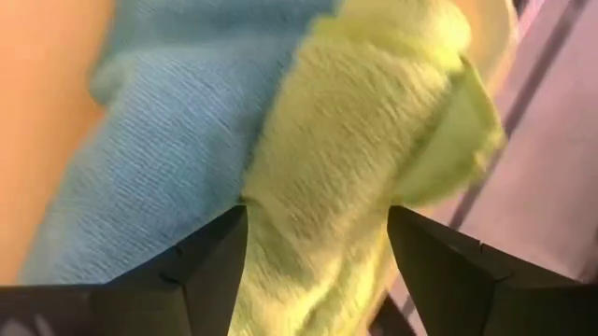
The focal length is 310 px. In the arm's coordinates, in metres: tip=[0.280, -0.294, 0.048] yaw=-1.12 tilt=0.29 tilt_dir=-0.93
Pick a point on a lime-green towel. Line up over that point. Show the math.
Lime-green towel: pixel (363, 121)
Where the gripper would land: (328, 220)
Error right in the picture ≈ 0.012 m
Error up in the picture ≈ 0.035 m
Picture right, in the arm's axes = (cos(yaw), sin(yaw)) = (cos(-1.12), sin(-1.12)) = (0.436, -0.900)
Picture up, in the arm's axes = (-sin(yaw), cos(yaw)) = (0.900, 0.436)
Move = error right × picture right + error up × picture up = 0.012 × (0.436, -0.900) + 0.035 × (0.900, 0.436) = (0.037, 0.004) m
Goal = tip + move = (0.280, -0.294) + (0.037, 0.004) = (0.317, -0.290) m
Distance to move = √(0.037² + 0.004²) = 0.037 m
Already lined up (within 0.02 m)? 0.037 ≥ 0.02, so no
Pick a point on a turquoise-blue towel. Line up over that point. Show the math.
Turquoise-blue towel: pixel (178, 140)
Where the gripper would land: (328, 220)
Error right in the picture ≈ -0.048 m
Error up in the picture ≈ 0.029 m
Picture right, in the arm's axes = (cos(yaw), sin(yaw)) = (cos(-1.12), sin(-1.12)) = (0.436, -0.900)
Picture up, in the arm's axes = (-sin(yaw), cos(yaw)) = (0.900, 0.436)
Move = error right × picture right + error up × picture up = -0.048 × (0.436, -0.900) + 0.029 × (0.900, 0.436) = (0.005, 0.056) m
Goal = tip + move = (0.280, -0.294) + (0.005, 0.056) = (0.285, -0.238) m
Distance to move = √(0.005² + 0.056²) = 0.056 m
Already lined up (within 0.02 m)? 0.056 ≥ 0.02, so no
